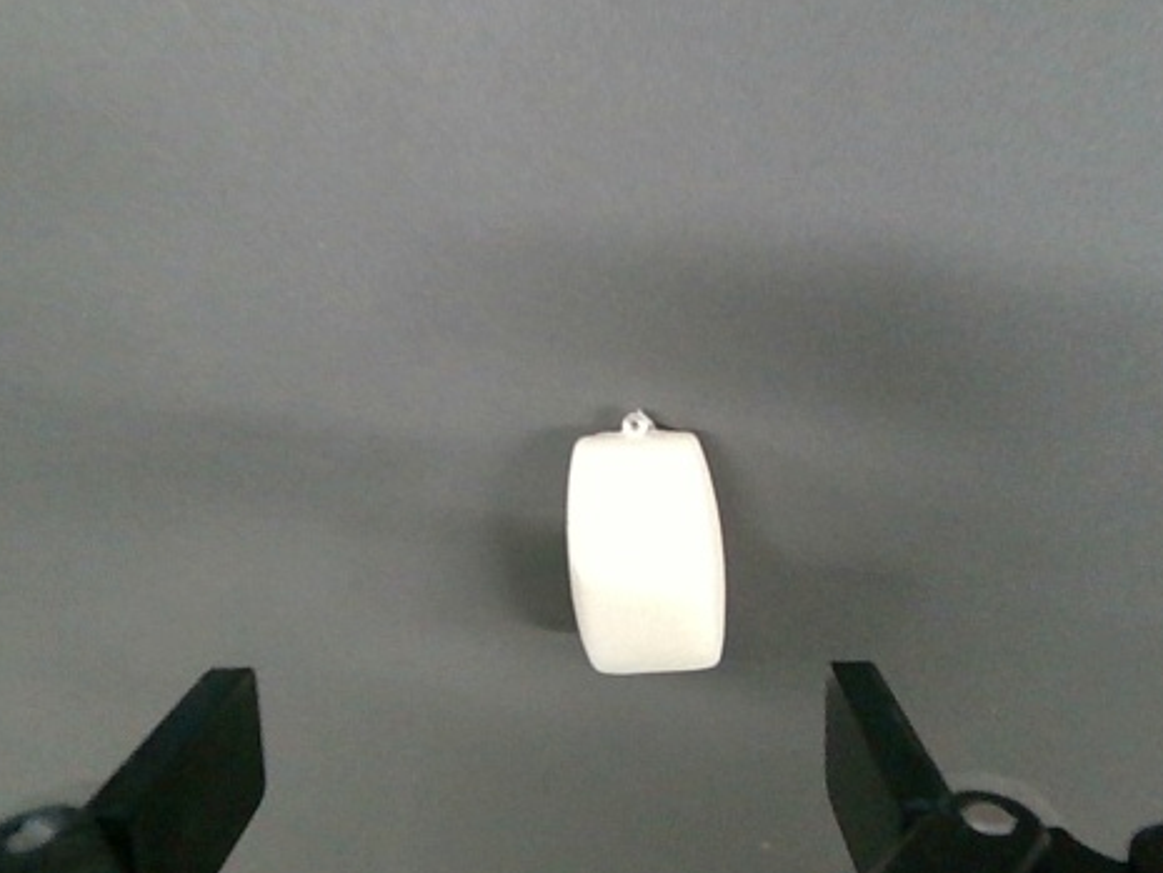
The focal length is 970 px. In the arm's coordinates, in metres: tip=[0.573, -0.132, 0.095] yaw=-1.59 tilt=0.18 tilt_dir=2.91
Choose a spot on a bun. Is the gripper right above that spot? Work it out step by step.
Bun: at (649, 556)
Spot straight below the gripper: (576, 542)
Offset right in the picture ≈ 0.017 m
Offset up in the picture ≈ -0.003 m
Picture right, in the arm's axes = (cos(yaw), sin(yaw)) = (cos(-1.59), sin(-1.59)) = (-0.019, -1.000)
Picture up, in the arm's axes = (-sin(yaw), cos(yaw)) = (1.000, -0.019)
Move = offset right × picture right + offset up × picture up = 0.017 × (-0.019, -1.000) + (-0.003) × (1.000, -0.019) = (-0.003, -0.017) m
Goal = tip + move = (0.573, -0.132) + (-0.003, -0.017) = (0.570, -0.149) m
Length of the move = √((-0.003)² + (-0.017)²) = 0.017 m
Lined up (within 0.02 m)? 0.017 < 0.02, so yes
